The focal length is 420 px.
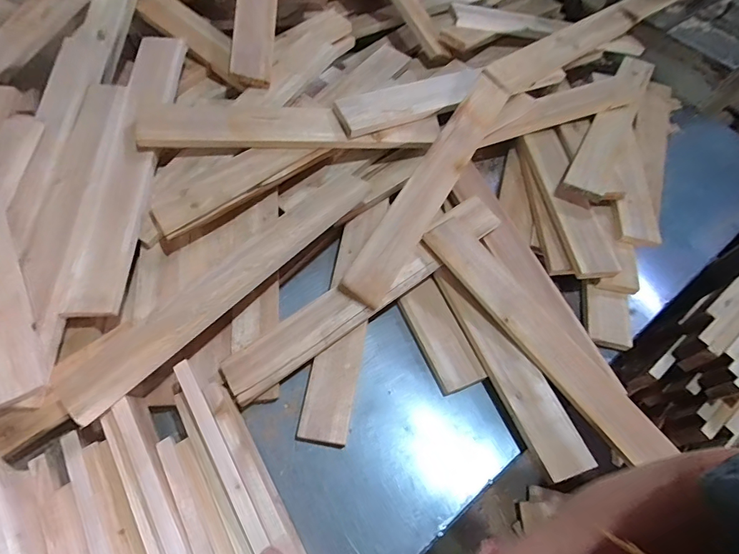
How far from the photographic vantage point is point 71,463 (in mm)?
503

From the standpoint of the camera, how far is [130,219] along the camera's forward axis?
0.620 meters

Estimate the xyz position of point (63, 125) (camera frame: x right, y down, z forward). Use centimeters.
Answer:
(-48.5, -24.0, 66.7)

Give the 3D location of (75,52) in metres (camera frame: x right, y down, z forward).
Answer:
(-0.523, -0.401, 0.747)

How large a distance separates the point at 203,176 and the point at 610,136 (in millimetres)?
812

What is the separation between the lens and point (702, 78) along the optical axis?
3.601 ft

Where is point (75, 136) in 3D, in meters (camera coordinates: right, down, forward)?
(-0.463, -0.221, 0.660)

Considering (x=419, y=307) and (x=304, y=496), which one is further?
(x=419, y=307)

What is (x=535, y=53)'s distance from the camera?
877mm

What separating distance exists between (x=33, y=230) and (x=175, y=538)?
1.522 ft

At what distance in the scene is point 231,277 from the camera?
594 mm

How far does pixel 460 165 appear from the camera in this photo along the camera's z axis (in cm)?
74.2

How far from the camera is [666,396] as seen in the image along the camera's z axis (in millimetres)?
815

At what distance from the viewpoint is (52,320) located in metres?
0.562

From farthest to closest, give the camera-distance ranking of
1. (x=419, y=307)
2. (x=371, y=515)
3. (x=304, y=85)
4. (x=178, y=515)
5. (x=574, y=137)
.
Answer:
(x=574, y=137) > (x=304, y=85) > (x=419, y=307) > (x=371, y=515) > (x=178, y=515)

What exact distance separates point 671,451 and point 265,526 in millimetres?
554

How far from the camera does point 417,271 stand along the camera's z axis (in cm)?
68.9

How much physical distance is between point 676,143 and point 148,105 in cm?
112.9

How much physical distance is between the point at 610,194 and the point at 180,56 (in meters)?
0.828

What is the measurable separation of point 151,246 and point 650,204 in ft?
3.007

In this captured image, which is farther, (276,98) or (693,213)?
(693,213)

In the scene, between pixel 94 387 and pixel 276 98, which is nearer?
pixel 94 387

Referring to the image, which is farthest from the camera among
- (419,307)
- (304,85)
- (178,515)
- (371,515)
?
(304,85)
